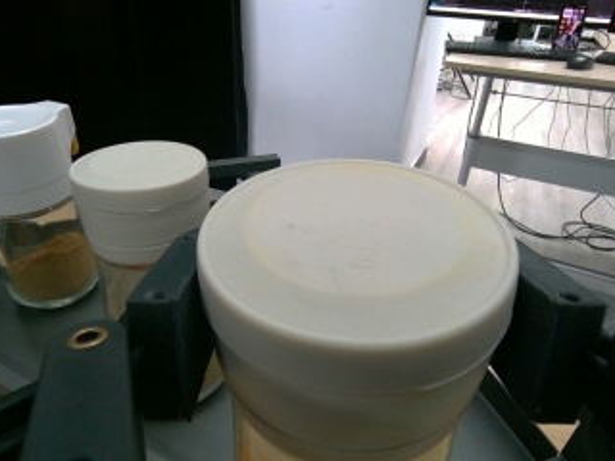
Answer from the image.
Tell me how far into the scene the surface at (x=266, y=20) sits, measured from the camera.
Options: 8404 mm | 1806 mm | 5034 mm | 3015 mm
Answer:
1806 mm
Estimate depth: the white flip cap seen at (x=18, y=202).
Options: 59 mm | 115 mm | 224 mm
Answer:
224 mm
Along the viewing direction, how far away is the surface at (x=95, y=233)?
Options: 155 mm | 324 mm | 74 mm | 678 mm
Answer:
155 mm
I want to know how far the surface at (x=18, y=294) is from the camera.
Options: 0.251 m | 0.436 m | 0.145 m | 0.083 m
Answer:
0.251 m
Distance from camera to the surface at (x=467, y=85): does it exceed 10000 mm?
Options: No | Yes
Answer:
No
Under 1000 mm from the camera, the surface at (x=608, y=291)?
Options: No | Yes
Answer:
No
